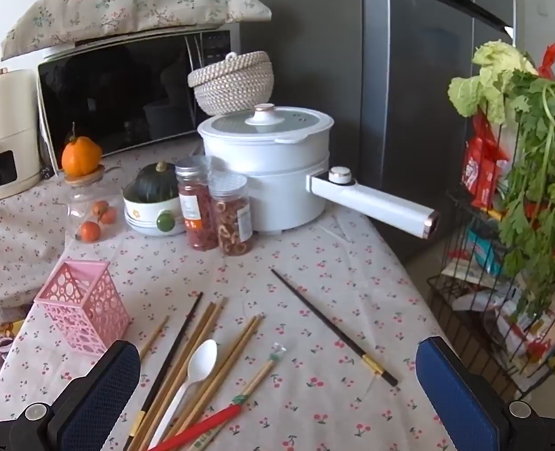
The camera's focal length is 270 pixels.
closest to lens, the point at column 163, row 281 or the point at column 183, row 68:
point at column 163, row 281
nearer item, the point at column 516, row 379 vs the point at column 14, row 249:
point at column 516, row 379
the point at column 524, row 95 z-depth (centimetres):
22.6
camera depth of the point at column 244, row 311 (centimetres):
41.6
